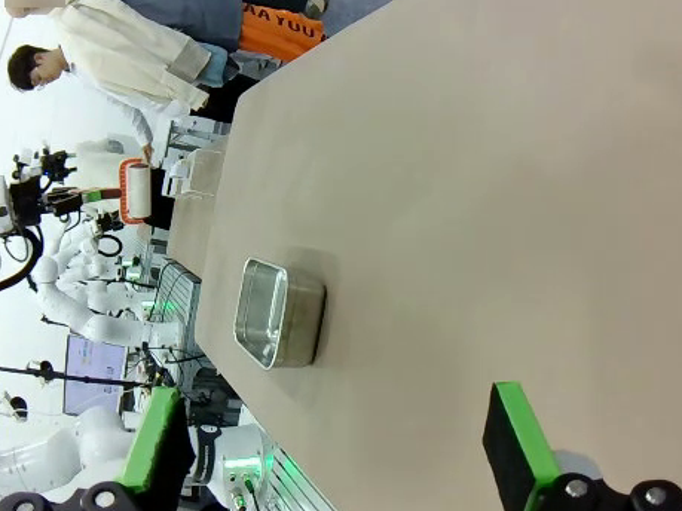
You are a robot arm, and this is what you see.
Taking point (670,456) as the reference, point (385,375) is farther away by 26.3 cm.
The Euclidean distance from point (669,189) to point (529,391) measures 16.5 cm.
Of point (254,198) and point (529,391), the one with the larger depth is point (254,198).
